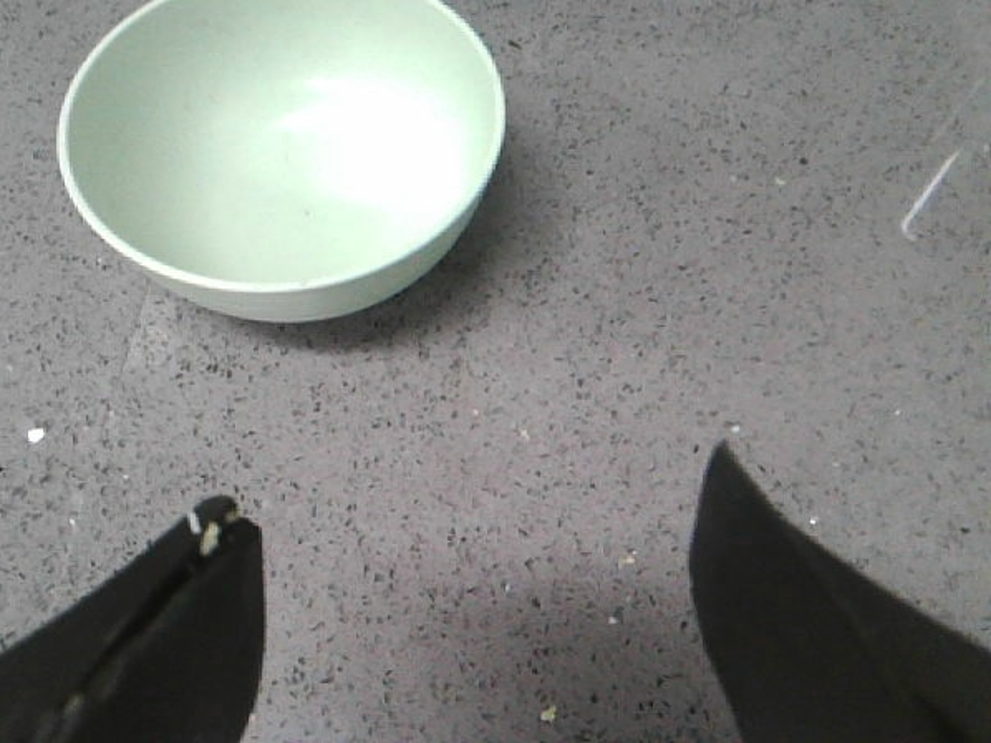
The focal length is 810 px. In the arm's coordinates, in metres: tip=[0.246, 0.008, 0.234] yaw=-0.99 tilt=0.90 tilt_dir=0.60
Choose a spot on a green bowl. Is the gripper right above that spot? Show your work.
Green bowl: pixel (282, 136)
Where the gripper would land: (485, 681)
Error right in the image: about -0.072 m
Error up in the image: about 0.191 m
Image right, in the arm's axes = (cos(yaw), sin(yaw)) = (cos(-0.99), sin(-0.99)) = (0.549, -0.836)
Image up, in the arm's axes = (-sin(yaw), cos(yaw)) = (0.836, 0.549)
Move = error right * image right + error up * image up = -0.072 * (0.549, -0.836) + 0.191 * (0.836, 0.549) = (0.120, 0.165) m
Goal = tip + move = (0.246, 0.008) + (0.120, 0.165) = (0.366, 0.173) m
Length of the move = sqrt(0.120^2 + 0.165^2) = 0.204 m
Lined up (within 0.02 m)? 0.204 >= 0.02, so no
